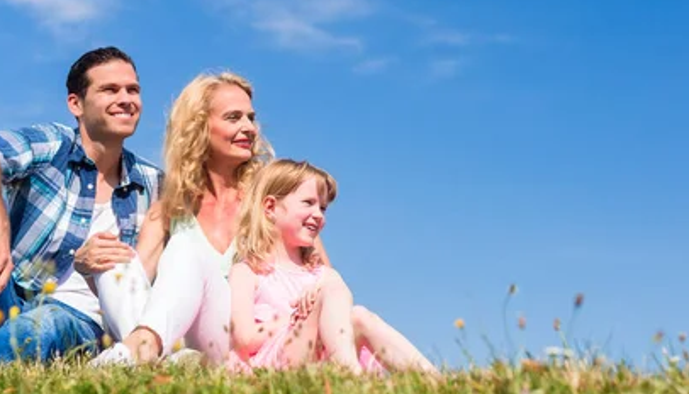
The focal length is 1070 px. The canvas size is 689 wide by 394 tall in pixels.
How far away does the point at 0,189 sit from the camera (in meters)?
9.21

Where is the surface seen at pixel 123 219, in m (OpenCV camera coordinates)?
(-2.11, 0.22, 10.22)

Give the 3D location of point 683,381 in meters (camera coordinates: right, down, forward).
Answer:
(1.39, 0.76, 4.38)

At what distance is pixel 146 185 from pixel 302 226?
2.67m

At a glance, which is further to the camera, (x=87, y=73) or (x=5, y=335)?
(x=87, y=73)

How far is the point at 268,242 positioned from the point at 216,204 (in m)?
1.11

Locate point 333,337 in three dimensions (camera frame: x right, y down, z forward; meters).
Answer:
(-0.07, 0.91, 6.94)

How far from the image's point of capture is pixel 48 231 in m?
9.95

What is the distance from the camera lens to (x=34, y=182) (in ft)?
32.8

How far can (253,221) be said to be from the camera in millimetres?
8283

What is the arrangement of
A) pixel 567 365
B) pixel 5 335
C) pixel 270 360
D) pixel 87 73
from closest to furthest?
pixel 567 365
pixel 270 360
pixel 5 335
pixel 87 73

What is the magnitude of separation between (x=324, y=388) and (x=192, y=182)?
4.65 meters

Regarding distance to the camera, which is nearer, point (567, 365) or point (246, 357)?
point (567, 365)

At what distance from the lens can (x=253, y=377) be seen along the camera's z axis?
18.1 ft

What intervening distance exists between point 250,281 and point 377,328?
1403 mm

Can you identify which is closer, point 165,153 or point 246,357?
point 246,357

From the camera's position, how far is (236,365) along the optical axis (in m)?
7.08

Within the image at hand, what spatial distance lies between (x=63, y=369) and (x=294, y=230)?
231 cm

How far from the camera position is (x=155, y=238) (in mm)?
8960

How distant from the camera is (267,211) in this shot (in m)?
8.40

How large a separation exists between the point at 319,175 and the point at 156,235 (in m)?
1.54

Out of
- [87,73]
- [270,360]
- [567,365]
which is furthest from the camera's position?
[87,73]

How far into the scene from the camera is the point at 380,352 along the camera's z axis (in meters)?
6.77
